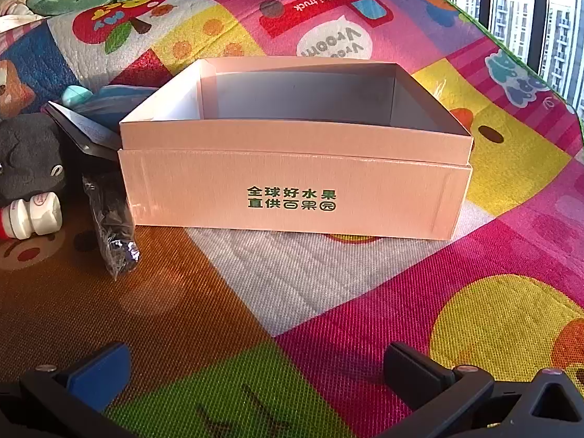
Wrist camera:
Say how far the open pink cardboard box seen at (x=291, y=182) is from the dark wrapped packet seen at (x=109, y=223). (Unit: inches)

Close to 4.1 in.

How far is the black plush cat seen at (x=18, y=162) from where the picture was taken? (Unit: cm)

Around 21.5 cm.

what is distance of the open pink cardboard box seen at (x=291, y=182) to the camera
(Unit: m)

Roughly 0.207 m from the viewpoint.

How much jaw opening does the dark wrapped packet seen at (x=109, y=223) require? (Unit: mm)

It measures about 23 mm.

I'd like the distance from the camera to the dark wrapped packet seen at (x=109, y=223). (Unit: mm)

209 mm or so.

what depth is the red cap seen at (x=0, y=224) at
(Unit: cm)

That's 21.3 cm.

